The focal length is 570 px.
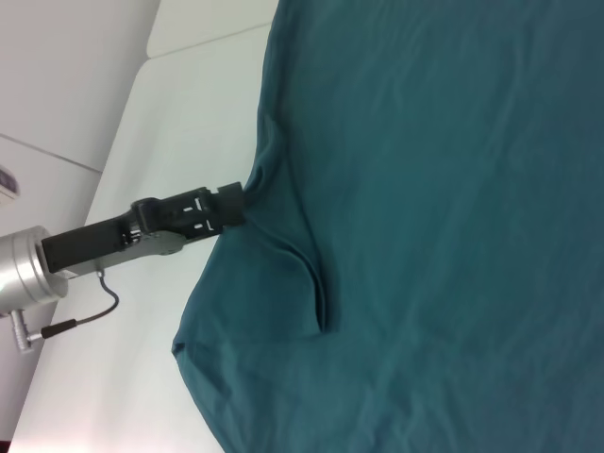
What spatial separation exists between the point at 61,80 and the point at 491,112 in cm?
61.0

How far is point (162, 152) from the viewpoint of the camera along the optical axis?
2.188 ft

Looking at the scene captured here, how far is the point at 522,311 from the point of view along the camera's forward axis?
0.302m

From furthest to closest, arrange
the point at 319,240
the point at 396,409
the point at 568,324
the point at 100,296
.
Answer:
the point at 100,296
the point at 319,240
the point at 396,409
the point at 568,324

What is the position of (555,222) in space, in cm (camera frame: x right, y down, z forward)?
(13.0, -0.3, 30.3)

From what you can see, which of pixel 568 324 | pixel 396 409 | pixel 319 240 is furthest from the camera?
pixel 319 240

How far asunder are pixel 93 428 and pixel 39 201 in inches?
12.55

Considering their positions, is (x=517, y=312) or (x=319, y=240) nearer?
(x=517, y=312)

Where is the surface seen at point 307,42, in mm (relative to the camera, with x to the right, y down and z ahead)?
(-1, -167, 516)

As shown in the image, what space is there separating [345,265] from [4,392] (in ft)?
1.944

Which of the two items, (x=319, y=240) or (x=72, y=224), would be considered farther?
(x=72, y=224)

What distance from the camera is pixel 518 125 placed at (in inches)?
13.21

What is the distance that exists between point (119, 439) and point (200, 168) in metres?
0.278

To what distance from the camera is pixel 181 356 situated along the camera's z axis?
19.72 inches

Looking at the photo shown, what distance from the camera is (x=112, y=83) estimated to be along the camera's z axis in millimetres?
800

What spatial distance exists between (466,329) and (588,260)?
0.074 m

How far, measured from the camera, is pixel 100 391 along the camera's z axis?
2.020ft

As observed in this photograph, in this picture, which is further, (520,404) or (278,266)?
(278,266)

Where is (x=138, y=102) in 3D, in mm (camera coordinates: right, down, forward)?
(-223, -167, 757)

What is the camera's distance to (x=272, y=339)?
43.5cm

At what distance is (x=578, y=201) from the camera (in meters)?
0.297

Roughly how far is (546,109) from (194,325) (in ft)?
1.059

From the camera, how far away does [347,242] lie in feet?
1.342
